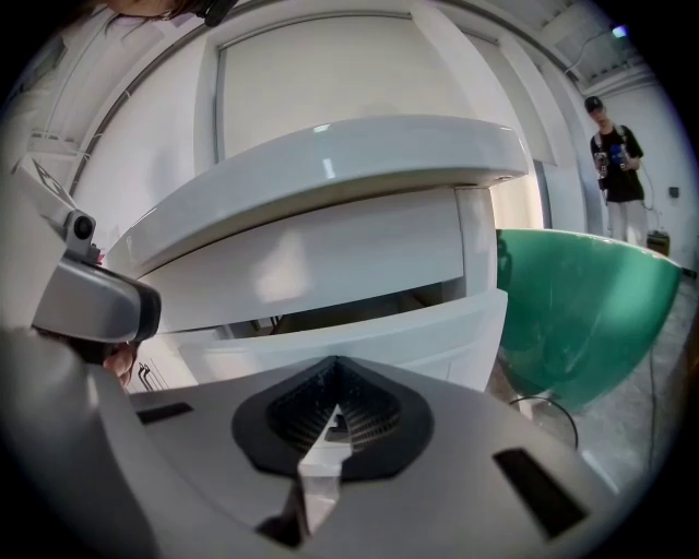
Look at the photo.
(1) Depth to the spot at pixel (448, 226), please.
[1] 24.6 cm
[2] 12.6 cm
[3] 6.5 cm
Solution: [2]
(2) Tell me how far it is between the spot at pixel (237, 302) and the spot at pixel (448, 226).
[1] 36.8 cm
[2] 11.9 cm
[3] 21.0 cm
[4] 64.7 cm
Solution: [3]
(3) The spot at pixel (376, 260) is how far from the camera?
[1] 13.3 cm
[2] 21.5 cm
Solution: [1]
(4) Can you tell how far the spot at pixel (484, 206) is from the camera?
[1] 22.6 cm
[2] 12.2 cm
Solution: [2]
